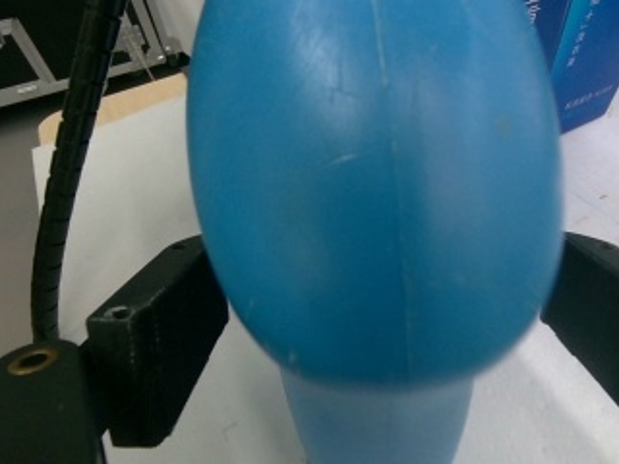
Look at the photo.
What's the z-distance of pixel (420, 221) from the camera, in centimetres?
3.6 centimeters
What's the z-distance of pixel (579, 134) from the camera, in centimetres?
28.6 centimeters
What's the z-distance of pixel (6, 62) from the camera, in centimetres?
142.2 centimeters
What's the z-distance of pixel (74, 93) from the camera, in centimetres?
15.6 centimeters
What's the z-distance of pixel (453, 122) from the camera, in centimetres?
3.5 centimeters
